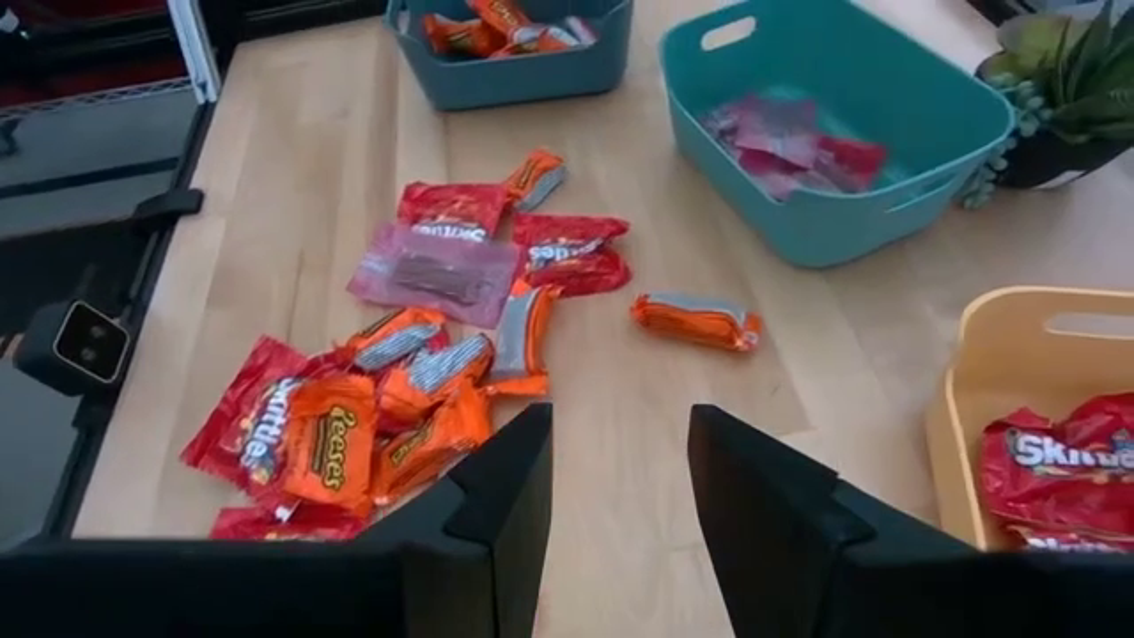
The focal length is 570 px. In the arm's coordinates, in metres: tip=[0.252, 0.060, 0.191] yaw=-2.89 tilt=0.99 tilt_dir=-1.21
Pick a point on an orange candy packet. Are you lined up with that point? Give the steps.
Orange candy packet: at (706, 321)
Where the gripper would land if lowered straight down: (660, 604)
Gap right in the picture ≈ 0.040 m
Gap up in the picture ≈ 0.147 m
Picture right, in the arm's axes = (cos(yaw), sin(yaw)) = (cos(-2.89), sin(-2.89)) = (-0.969, -0.249)
Picture up, in the arm's axes = (-sin(yaw), cos(yaw)) = (0.249, -0.969)
Move = gap right × picture right + gap up × picture up = 0.040 × (-0.969, -0.249) + 0.147 × (0.249, -0.969) = (-0.002, -0.152) m
Target = tip + move = (0.252, 0.060) + (-0.002, -0.152) = (0.250, -0.092) m
Distance to move = √((-0.002)² + (-0.152)²) = 0.152 m
Lined up (within 0.02 m)? 0.152 ≥ 0.02, so no
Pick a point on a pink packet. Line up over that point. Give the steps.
Pink packet: at (422, 272)
Where the gripper would land if lowered straight down: (660, 604)
Gap right in the picture ≈ -0.145 m
Gap up in the picture ≈ 0.211 m
Picture right, in the arm's axes = (cos(yaw), sin(yaw)) = (cos(-2.89), sin(-2.89)) = (-0.969, -0.249)
Picture up, in the arm's axes = (-sin(yaw), cos(yaw)) = (0.249, -0.969)
Move = gap right × picture right + gap up × picture up = -0.145 × (-0.969, -0.249) + 0.211 × (0.249, -0.969) = (0.193, -0.168) m
Target = tip + move = (0.252, 0.060) + (0.193, -0.168) = (0.445, -0.108) m
Distance to move = √(0.193² + (-0.168)²) = 0.256 m
Lined up to begin with (within 0.02 m)? 0.256 ≥ 0.02, so no
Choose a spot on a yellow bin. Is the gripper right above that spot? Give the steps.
Yellow bin: at (1037, 365)
Where the gripper would land if lowered straight down: (660, 604)
Gap right in the picture ≈ 0.197 m
Gap up in the picture ≈ 0.099 m
Picture right, in the arm's axes = (cos(yaw), sin(yaw)) = (cos(-2.89), sin(-2.89)) = (-0.969, -0.249)
Picture up, in the arm's axes = (-sin(yaw), cos(yaw)) = (0.249, -0.969)
Move = gap right × picture right + gap up × picture up = 0.197 × (-0.969, -0.249) + 0.099 × (0.249, -0.969) = (-0.166, -0.145) m
Target = tip + move = (0.252, 0.060) + (-0.166, -0.145) = (0.086, -0.085) m
Distance to move = √((-0.166)² + (-0.145)²) = 0.220 m
Lined up (within 0.02 m)? 0.220 ≥ 0.02, so no
